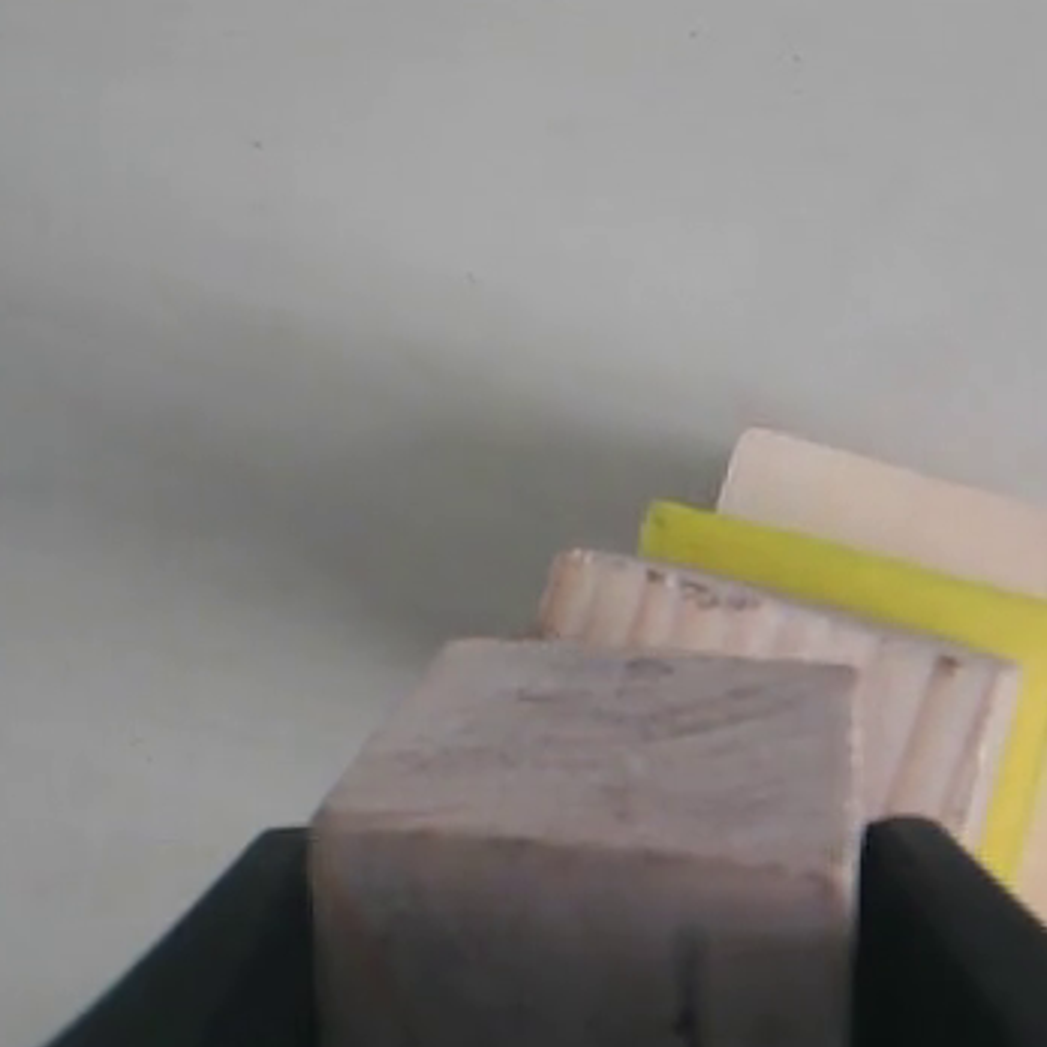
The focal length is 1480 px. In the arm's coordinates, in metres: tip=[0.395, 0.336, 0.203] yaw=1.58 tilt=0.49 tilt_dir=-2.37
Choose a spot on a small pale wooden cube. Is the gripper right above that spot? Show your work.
Small pale wooden cube: pixel (579, 864)
Going straight down, the gripper lands at: (598, 940)
Gap right in the picture ≈ 0.005 m
Gap up in the picture ≈ 0.011 m
Picture right, in the arm's axes = (cos(yaw), sin(yaw)) = (cos(1.58), sin(1.58)) = (-0.009, 1.000)
Picture up, in the arm's axes = (-sin(yaw), cos(yaw)) = (-1.000, -0.009)
Move = gap right × picture right + gap up × picture up = 0.005 × (-0.009, 1.000) + 0.011 × (-1.000, -0.009) = (-0.011, 0.005) m
New position = tip + move = (0.395, 0.336) + (-0.011, 0.005) = (0.384, 0.341) m
Length of the move = √((-0.011)² + 0.005²) = 0.012 m
Lined up (within 0.02 m)? 0.012 < 0.02, so yes
